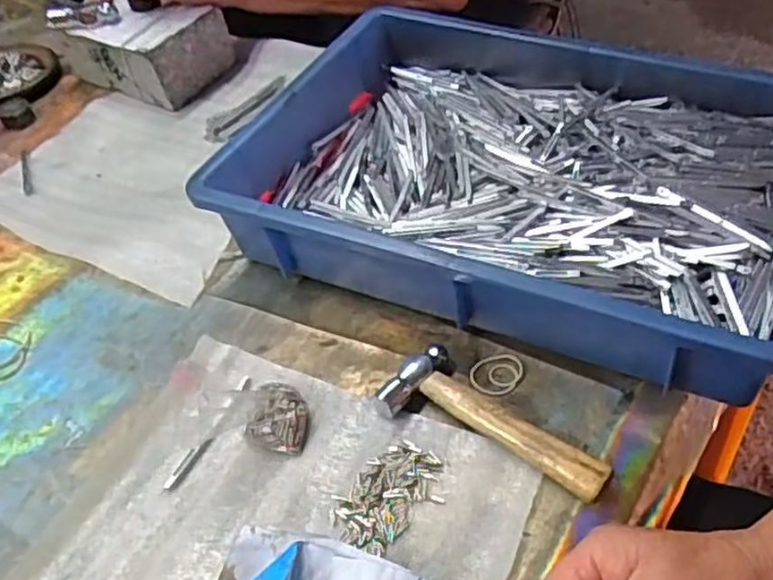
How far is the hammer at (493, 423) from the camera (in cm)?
44.6
